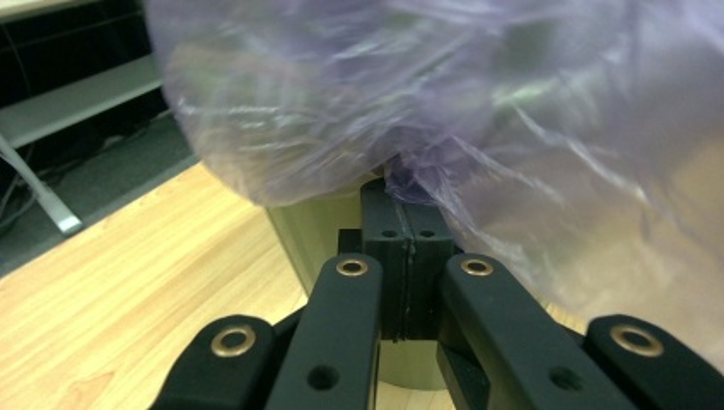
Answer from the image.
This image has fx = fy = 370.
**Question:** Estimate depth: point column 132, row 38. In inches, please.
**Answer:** 66.9 in

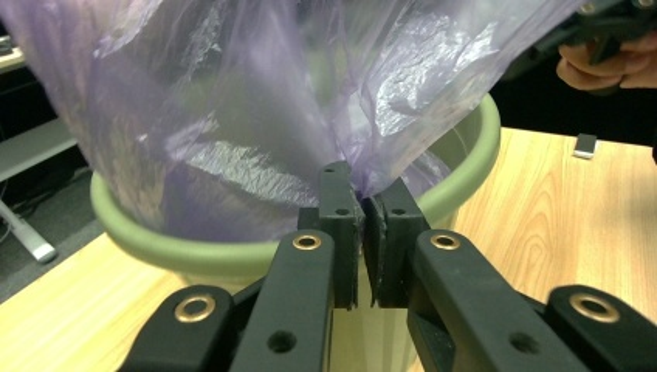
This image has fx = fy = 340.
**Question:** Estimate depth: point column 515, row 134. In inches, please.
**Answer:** 19.9 in

